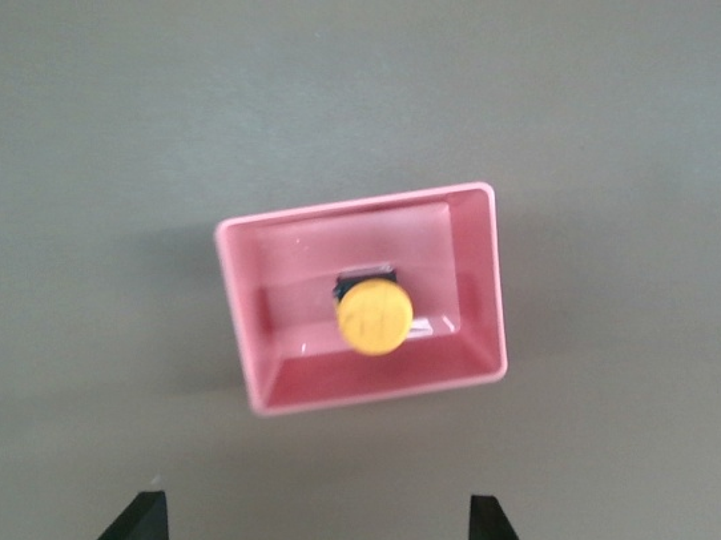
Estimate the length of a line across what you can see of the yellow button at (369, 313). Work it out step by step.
Real span ≈ 3.9 cm
Opposite edges: (337, 317), (413, 308)
Span in the image = √((413 - 337)² + (317 - 308)²) = 77 px
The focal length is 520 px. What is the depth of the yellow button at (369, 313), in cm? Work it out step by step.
Depth = focal length × real span / span in the image = 520 × 3.9 / 77 = 26.3 cm
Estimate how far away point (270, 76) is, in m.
0.313
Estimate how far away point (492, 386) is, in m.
0.369
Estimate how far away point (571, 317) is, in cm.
36.0
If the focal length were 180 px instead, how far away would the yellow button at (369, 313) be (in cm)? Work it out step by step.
Depth = focal length × real span / span in the image = 180 × 3.9 / 77 = 9.1 cm
